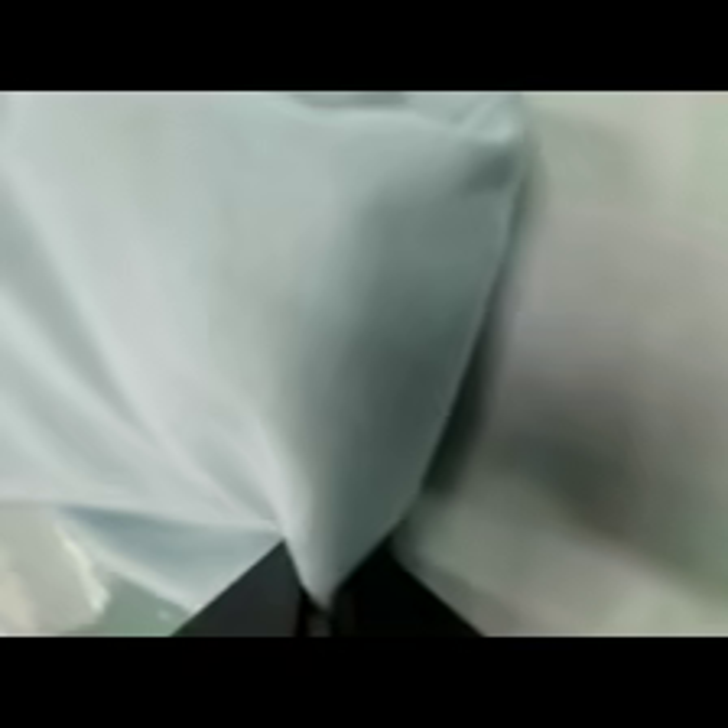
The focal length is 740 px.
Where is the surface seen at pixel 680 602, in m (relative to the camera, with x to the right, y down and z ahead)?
(0.064, 0.035, 0.131)

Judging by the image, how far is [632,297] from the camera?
0.11 meters

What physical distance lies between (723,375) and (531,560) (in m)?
0.07

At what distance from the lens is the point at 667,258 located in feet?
0.33

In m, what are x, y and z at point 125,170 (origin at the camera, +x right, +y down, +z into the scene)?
(-0.048, -0.060, 0.190)

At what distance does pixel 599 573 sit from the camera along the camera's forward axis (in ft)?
0.48

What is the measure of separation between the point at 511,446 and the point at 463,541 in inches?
1.23

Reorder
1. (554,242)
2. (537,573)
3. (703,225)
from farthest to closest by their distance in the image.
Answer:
(537,573) → (554,242) → (703,225)

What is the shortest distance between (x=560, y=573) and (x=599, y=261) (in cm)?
7.2

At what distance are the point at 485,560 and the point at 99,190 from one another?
0.449 ft

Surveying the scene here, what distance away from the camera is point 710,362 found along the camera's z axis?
0.341ft

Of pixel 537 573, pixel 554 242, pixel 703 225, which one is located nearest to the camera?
pixel 703 225

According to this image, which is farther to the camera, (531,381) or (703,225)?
(531,381)

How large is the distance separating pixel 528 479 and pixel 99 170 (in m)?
0.13

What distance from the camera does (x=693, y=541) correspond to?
0.12 metres

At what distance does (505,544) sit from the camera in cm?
16.4

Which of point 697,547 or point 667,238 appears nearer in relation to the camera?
point 667,238

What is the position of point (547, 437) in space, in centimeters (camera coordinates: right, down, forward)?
(4.4, 0.6, 14.3)

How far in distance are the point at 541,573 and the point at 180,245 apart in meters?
0.12

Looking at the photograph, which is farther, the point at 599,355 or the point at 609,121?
the point at 599,355

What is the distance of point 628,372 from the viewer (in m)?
0.12

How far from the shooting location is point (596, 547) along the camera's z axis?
14.6 cm

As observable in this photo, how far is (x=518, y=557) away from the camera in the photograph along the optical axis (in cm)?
16.2
